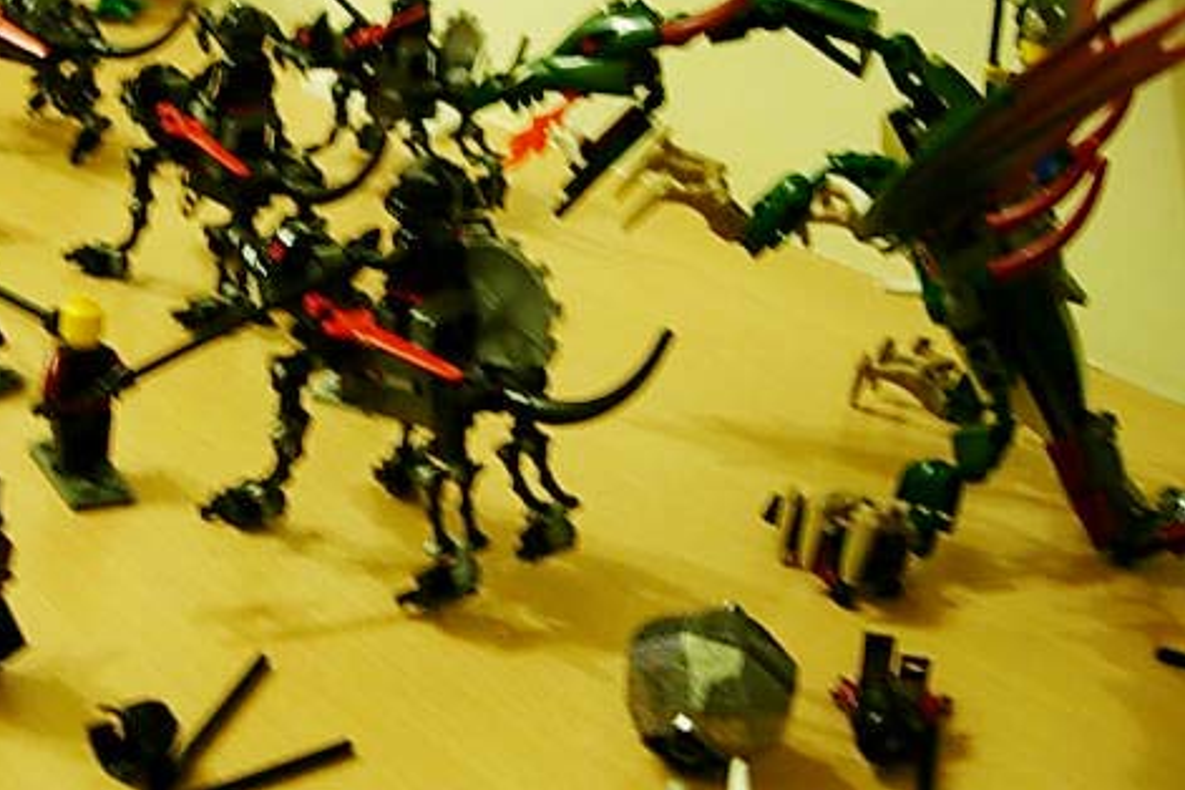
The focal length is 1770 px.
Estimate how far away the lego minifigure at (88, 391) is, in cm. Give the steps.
Opposite edges: (72, 298), (83, 511)
Physical span ≈ 5.1 cm
Apparent span = sqrt((83 - 72)^2 + (511 - 298)^2) = 213 px
Depth = focal length * physical span / apparent span = 1770 * 5.1 / 213 = 42.4 cm
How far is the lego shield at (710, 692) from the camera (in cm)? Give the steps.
Opposite edges: (714, 606), (713, 778)
Physical span ≈ 3.3 cm
Apparent span = sqrt((714 - 713)^2 + (778 - 606)^2) = 172 px
Depth = focal length * physical span / apparent span = 1770 * 3.3 / 172 = 34.0 cm
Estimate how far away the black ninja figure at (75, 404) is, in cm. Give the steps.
Opposite edges: (71, 299), (85, 511)
Physical span ≈ 5.1 cm
Apparent span = sqrt((85 - 71)^2 + (511 - 299)^2) = 212 px
Depth = focal length * physical span / apparent span = 1770 * 5.1 / 212 = 42.6 cm
